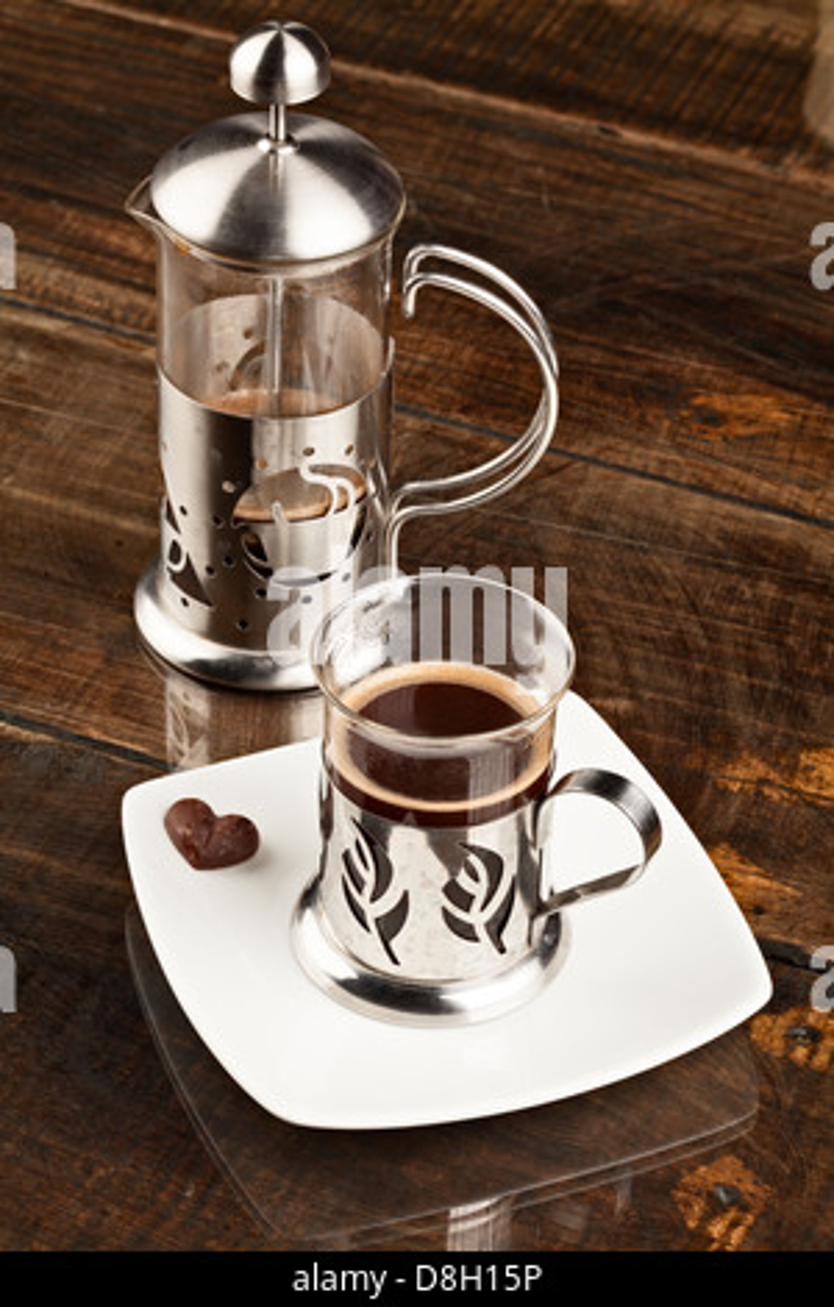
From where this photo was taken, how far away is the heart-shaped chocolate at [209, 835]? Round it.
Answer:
91 centimetres
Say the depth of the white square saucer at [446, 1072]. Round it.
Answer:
86 centimetres
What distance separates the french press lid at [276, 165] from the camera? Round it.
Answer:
93 centimetres
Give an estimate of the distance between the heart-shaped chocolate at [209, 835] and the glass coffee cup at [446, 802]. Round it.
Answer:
8 centimetres
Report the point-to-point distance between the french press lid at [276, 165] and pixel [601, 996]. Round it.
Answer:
24 centimetres
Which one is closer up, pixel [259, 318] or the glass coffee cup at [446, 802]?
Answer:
the glass coffee cup at [446, 802]
